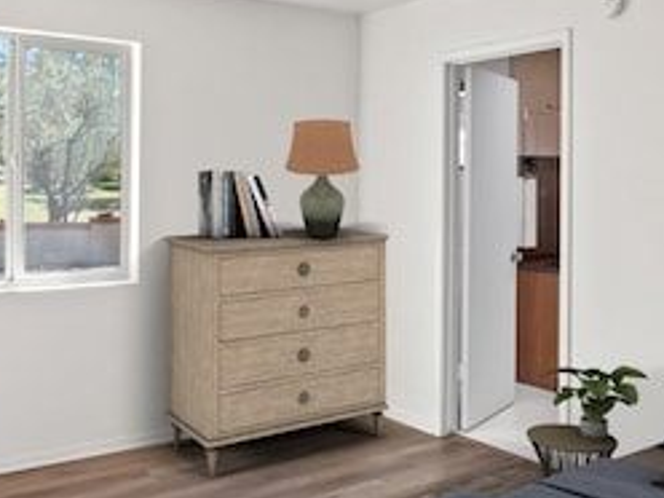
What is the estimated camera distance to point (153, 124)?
4158mm

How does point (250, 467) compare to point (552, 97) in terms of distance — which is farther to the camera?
point (552, 97)

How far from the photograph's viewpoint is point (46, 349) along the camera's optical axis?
3.91m

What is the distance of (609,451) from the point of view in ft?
10.6

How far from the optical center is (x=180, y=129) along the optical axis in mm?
4259

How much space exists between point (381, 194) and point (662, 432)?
84.1 inches

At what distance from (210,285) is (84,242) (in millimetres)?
801

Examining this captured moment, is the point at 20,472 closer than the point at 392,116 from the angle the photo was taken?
Yes

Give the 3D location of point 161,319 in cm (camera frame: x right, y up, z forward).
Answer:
(-96, -39, 430)

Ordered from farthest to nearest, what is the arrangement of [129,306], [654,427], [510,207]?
[510,207] > [129,306] > [654,427]

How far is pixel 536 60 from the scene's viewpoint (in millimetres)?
5797

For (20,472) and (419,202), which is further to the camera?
(419,202)

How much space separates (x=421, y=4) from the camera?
4.55 m

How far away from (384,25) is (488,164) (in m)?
1.11

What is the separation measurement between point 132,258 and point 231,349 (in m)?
0.79

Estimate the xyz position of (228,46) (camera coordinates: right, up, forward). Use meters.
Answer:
(-0.61, 1.19, 4.40)

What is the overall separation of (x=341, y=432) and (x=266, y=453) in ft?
1.87

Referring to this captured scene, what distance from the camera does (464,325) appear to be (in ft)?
15.1

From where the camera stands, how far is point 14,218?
12.6 ft

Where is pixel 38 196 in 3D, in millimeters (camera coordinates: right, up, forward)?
(-1541, 280, 3938)

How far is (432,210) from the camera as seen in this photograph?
179 inches

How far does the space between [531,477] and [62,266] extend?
264 cm

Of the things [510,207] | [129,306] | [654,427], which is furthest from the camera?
[510,207]
